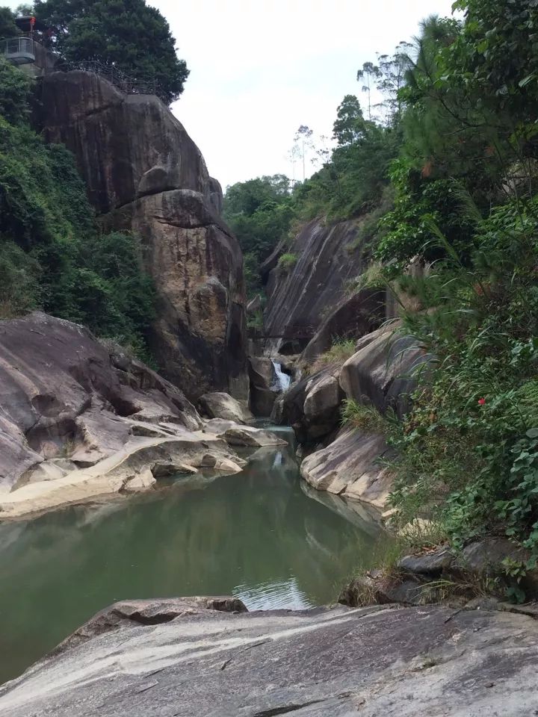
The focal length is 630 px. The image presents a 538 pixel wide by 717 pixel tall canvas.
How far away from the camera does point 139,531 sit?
10.4 m

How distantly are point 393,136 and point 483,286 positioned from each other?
24.2 meters

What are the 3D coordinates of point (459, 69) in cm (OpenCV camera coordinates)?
(144, -219, 481)

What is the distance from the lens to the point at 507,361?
161 inches

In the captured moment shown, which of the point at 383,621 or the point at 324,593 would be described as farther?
the point at 324,593

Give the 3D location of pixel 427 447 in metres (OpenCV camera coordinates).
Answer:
(1.19, 0.67, 4.77)

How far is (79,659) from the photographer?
4457 mm

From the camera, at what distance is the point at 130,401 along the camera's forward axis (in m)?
17.0

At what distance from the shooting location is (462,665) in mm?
2695

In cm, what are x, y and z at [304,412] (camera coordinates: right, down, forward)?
(92, 140, 1638)

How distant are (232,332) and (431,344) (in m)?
22.4

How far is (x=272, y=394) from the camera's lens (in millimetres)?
27531

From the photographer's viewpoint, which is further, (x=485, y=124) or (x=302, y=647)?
(x=485, y=124)

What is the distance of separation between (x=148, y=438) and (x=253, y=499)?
3341mm

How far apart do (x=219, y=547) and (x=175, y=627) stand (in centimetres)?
508

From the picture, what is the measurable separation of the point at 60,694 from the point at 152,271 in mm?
22219

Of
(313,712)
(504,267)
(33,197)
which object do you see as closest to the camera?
(313,712)

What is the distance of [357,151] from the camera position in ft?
91.5

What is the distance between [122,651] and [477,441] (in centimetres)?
275

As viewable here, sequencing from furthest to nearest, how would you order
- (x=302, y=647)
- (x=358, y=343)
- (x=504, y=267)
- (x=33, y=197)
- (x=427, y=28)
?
(x=33, y=197), (x=358, y=343), (x=427, y=28), (x=504, y=267), (x=302, y=647)

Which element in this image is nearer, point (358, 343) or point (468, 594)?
point (468, 594)

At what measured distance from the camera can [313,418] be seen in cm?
1617

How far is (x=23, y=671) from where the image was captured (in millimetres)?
5328
